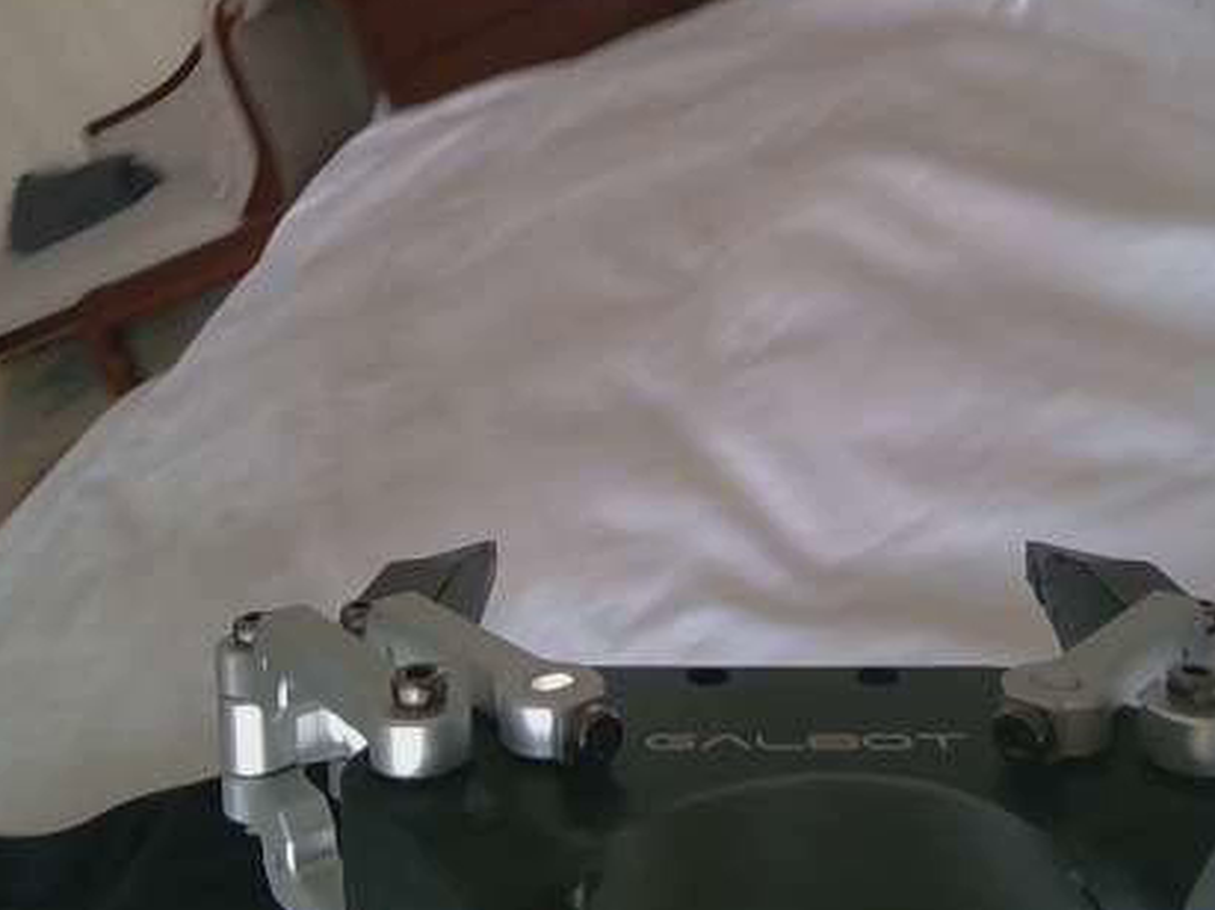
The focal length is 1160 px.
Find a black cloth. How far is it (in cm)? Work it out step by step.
Location: (54, 202)
Edges: (9, 222), (147, 162)
Size in pixels = sqrt((147 - 9)^2 + (222 - 162)^2) = 150 px
True size: about 45.0 cm
Depth = focal length * true size / size in pixels = 1160 * 45.0 / 150 = 348.0 cm
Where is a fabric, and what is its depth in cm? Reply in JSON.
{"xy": [1183, 211], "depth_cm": 64.5}
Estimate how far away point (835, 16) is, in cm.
130.1
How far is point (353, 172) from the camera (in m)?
1.567
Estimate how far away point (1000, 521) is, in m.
0.525
